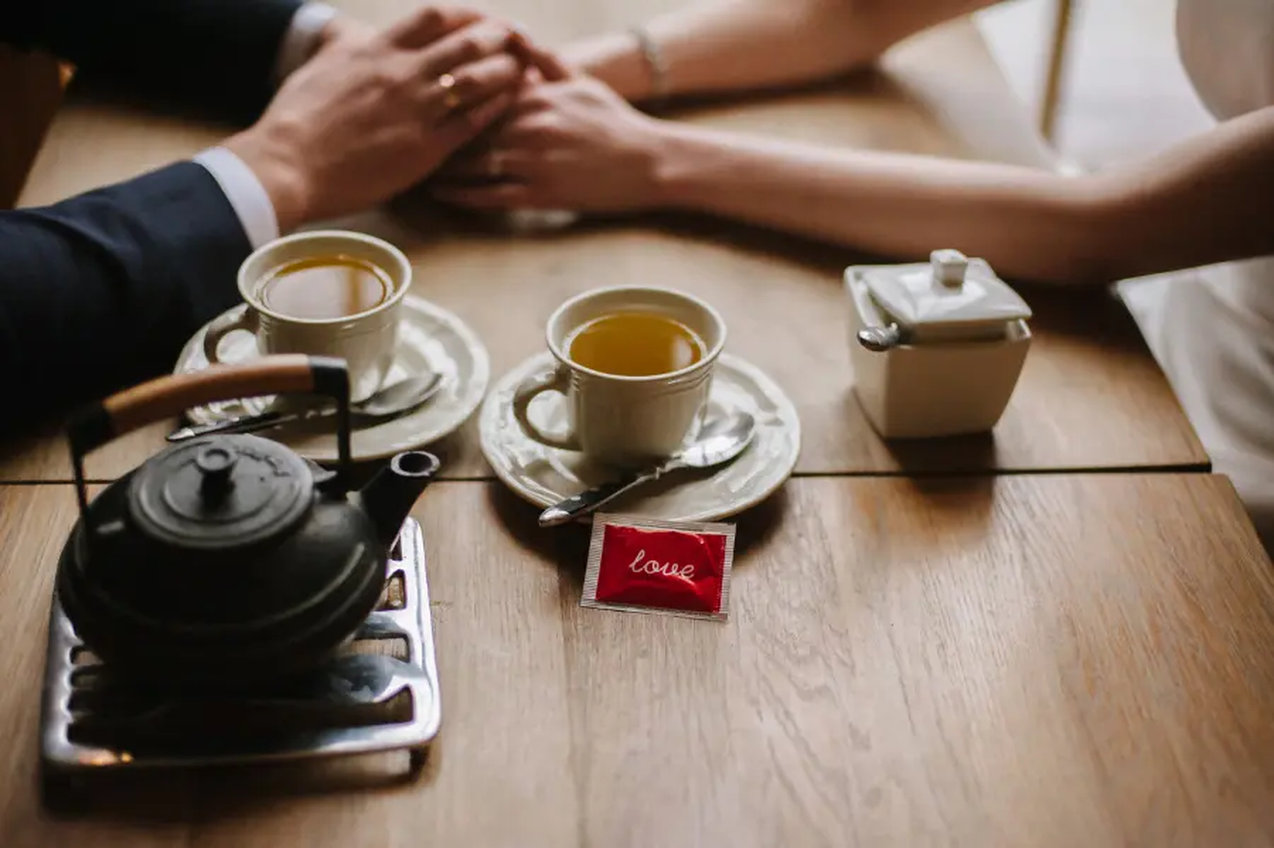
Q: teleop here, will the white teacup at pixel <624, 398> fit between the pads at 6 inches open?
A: Yes.
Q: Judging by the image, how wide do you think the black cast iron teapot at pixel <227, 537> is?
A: About 6.0 inches across.
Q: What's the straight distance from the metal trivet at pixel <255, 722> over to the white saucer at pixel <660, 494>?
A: That's roughly 8.8 inches.
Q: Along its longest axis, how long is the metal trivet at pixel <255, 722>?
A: around 6.5 inches
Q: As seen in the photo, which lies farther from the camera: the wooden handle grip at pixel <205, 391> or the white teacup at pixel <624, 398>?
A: The white teacup is deeper.
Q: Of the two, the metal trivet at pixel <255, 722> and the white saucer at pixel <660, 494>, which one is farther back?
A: The more distant is the white saucer.
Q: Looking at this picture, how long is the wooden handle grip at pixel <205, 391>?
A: That's around 4.3 inches.
